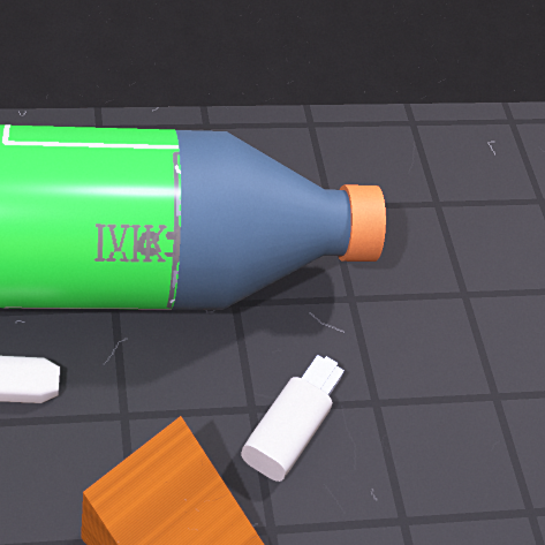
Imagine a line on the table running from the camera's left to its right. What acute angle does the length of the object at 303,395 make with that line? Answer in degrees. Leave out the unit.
59
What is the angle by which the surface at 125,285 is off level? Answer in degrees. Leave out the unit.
83
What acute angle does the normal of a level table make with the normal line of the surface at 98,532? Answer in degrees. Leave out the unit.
90
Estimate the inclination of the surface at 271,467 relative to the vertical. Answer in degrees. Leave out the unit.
0
